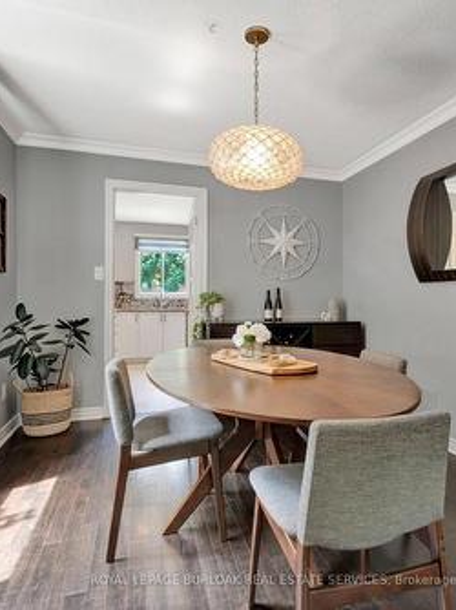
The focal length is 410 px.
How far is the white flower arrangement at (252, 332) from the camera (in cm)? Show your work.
Edge pixels: (231, 338), (271, 334)
Physical size ≈ 20.6 cm
Apparent size = √((271 - 231)² + (338 - 334)²) = 40 px
Depth = focal length · physical size / apparent size = 410 · 20.6 / 40 = 211.2 cm
